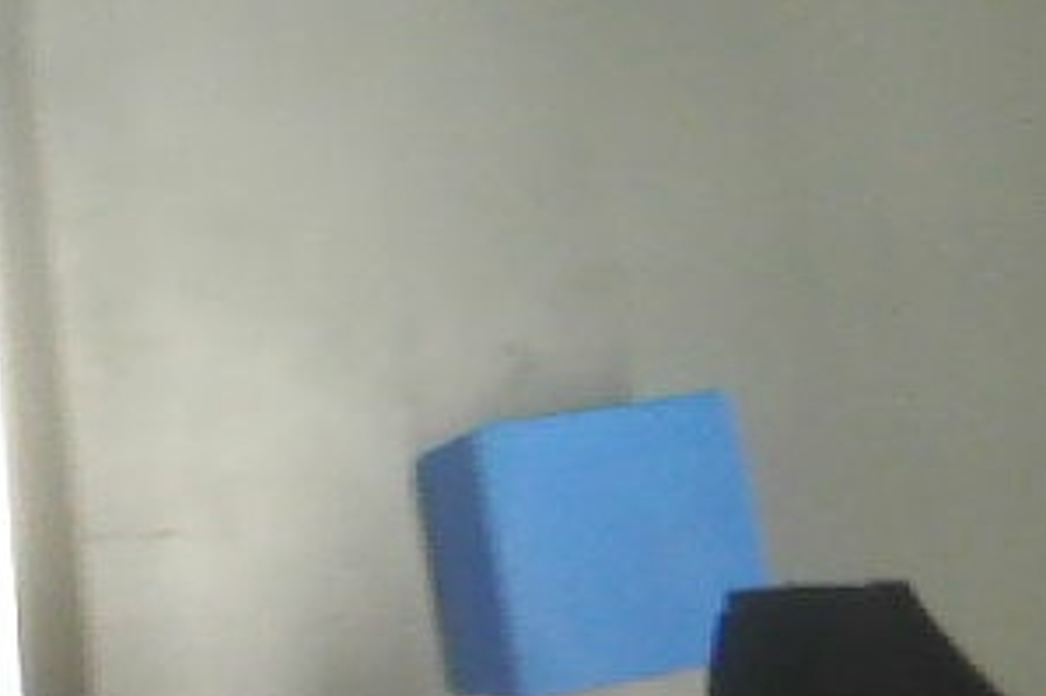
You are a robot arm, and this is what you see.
Question: Hey, how wide's the blue block in millimetres? Number only.
Answer: 47

